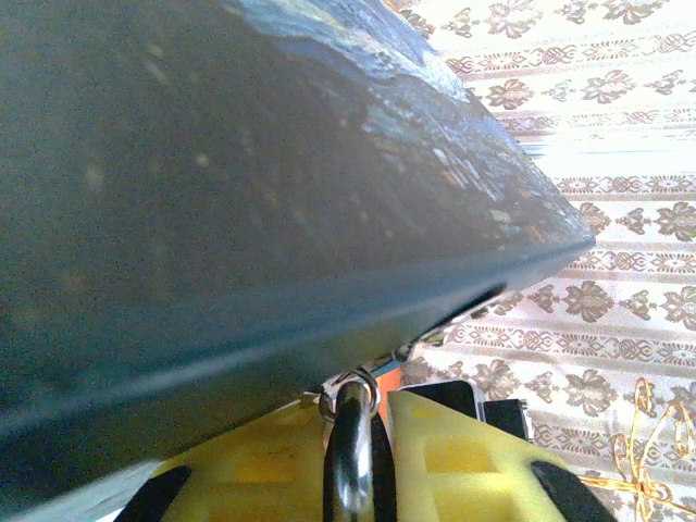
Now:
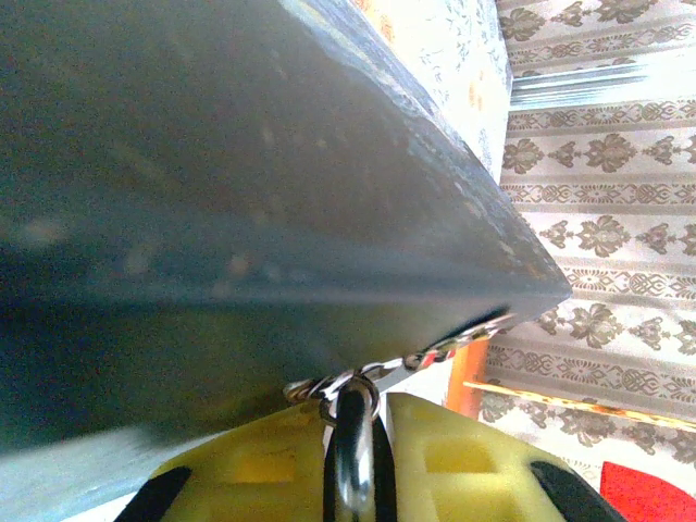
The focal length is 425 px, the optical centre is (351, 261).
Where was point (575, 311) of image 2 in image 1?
[478, 367]
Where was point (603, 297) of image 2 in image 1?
[501, 353]
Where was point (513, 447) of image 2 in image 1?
on the gripper
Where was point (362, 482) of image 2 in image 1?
moved
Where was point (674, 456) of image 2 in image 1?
hidden
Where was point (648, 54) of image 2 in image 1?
[530, 137]
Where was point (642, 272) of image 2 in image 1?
[533, 329]
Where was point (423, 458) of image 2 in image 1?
on the gripper
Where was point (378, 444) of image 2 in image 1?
on the gripper
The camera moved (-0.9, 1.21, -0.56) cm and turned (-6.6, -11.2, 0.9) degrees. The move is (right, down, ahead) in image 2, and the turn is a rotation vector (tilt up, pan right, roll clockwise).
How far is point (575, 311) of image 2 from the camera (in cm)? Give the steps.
Same point in image 1: (478, 367)
Lens distortion: small
With the camera's turn undone = (478, 367) rotated by (6.6, 11.2, -0.9) degrees = (573, 320)
Parallax in y = 320 - 311 = 9 px, too small to triangulate
Depth ~ 64.9 cm
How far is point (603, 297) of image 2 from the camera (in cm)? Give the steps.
Same point in image 1: (501, 353)
Lens distortion: small
With the camera's turn undone = (501, 353) rotated by (6.6, 11.2, -0.9) degrees = (600, 306)
Parallax in y = 306 - 297 = 9 px, too small to triangulate
Depth ~ 63.6 cm
